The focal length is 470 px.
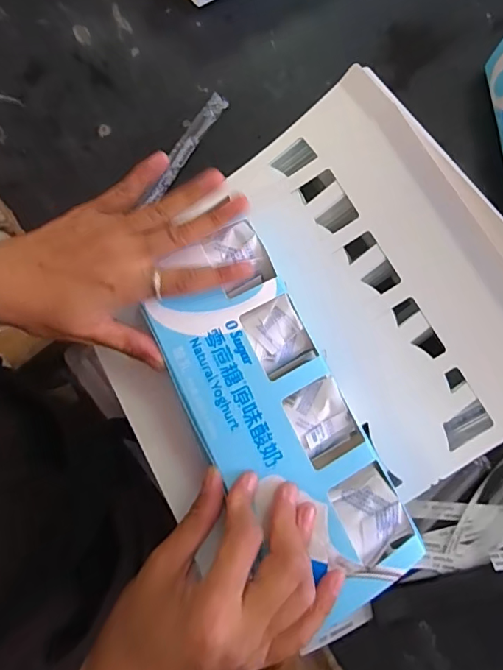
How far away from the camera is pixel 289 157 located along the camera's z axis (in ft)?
1.308

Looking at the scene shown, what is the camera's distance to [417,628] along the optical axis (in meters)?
0.445

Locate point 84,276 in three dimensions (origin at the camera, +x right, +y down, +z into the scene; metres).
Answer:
(-0.104, -0.041, 0.317)

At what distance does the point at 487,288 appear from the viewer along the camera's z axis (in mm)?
336

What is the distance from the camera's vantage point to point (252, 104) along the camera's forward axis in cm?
52.2

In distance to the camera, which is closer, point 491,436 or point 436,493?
point 491,436

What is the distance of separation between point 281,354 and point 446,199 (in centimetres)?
17.6

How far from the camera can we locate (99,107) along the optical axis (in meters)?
0.539

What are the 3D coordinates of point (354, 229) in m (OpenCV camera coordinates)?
(0.088, -0.091, 0.375)

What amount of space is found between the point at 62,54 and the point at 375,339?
0.503m

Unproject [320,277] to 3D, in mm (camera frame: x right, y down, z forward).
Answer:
(60, -51, 387)

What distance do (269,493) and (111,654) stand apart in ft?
0.362

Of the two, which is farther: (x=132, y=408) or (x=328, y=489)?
(x=132, y=408)

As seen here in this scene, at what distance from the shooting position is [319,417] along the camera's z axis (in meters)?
0.327

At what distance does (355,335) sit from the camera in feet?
1.247

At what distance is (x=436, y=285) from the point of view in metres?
0.354

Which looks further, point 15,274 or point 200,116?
point 200,116

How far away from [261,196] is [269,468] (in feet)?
0.716

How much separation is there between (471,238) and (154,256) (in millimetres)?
236

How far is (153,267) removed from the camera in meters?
0.326

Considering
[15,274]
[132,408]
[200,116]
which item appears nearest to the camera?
[15,274]

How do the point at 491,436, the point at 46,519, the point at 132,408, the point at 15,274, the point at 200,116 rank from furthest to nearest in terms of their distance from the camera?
the point at 200,116 → the point at 46,519 → the point at 132,408 → the point at 491,436 → the point at 15,274

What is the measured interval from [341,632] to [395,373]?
0.768 ft
